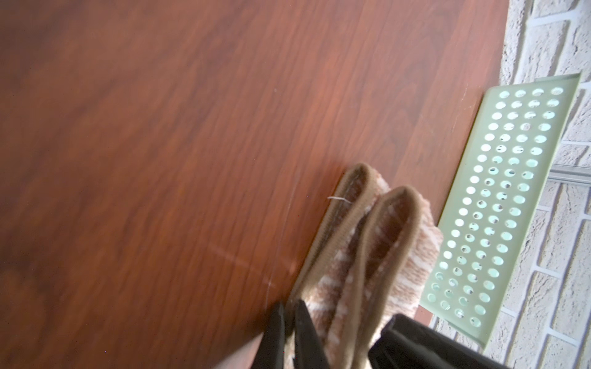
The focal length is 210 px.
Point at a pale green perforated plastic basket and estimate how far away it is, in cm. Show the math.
Position in the image: (505, 163)
Opposite edges: (449, 323), (534, 82)
Size in the image = √((534 - 449)² + (323 - 82)²) = 256 px
True size ≈ 30.2 cm
Depth = focal length · true size / size in the image = 210 · 30.2 / 256 = 24.8 cm
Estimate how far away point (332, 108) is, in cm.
9.1
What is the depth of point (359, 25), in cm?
9.0
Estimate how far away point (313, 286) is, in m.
0.096
